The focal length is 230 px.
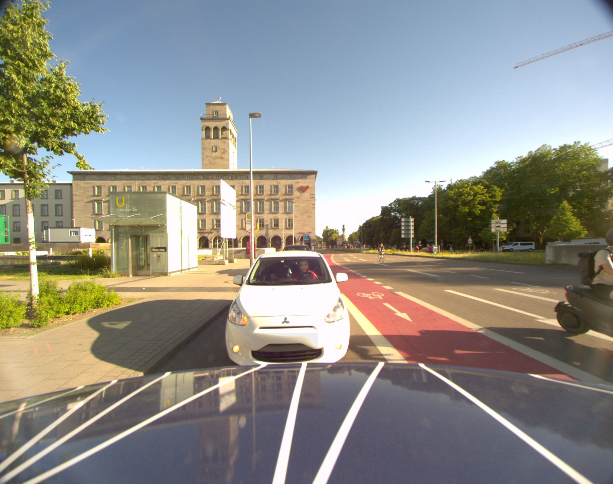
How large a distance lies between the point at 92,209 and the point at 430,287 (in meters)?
73.8

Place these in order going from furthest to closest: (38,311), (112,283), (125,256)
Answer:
(125,256), (112,283), (38,311)

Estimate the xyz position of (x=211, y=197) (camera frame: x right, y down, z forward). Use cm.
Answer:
(-2324, -1075, 5574)

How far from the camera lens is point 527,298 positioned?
6498 mm

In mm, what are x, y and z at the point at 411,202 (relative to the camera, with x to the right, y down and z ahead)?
(33559, -12664, 73662)

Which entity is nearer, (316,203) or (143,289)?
(143,289)

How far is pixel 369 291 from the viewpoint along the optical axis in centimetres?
806

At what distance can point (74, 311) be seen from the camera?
4845mm

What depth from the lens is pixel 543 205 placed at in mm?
50933

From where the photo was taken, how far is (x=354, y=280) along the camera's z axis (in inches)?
428

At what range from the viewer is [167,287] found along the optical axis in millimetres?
8834

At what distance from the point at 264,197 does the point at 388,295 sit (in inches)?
2037

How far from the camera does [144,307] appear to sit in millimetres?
6051

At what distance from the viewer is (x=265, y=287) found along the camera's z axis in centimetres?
464

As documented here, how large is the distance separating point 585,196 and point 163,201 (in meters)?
78.6

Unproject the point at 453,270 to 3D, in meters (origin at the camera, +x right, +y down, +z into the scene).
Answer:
(8.35, 1.66, 12.95)

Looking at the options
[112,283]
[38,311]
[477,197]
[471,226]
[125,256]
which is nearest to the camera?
[38,311]

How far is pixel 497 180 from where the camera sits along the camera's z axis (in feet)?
206

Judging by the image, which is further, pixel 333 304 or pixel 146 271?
pixel 146 271

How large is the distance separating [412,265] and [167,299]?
15849mm

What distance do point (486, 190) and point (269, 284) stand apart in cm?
6362

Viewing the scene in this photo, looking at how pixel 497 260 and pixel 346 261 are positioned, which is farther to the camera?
pixel 346 261

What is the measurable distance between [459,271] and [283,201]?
47158mm
